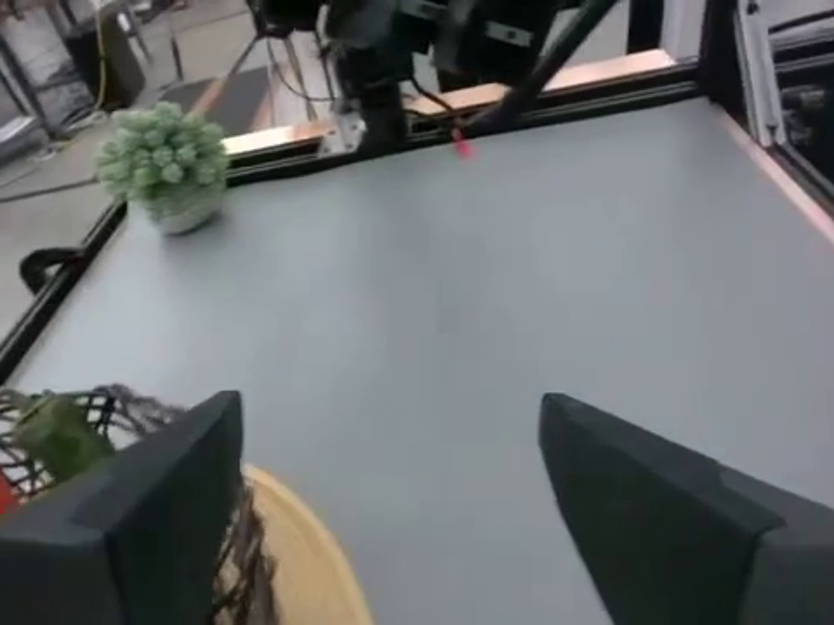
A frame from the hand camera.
Prompt: In the picture from the camera on the wrist, what's the up/down difference between the basket near (245, 563) and the gripper's direction line? [meters] A rough figure will do.
Response: down 0.14

Prompt: can u tell if the basket near (245, 563) is left or right of gripper
Response: left

Prompt: Suppose you drive the end effector forward by 0.05 m. Would you still come up short of the basket near (245, 563)? Write 1 for yes and 0 for no.
Response: 1

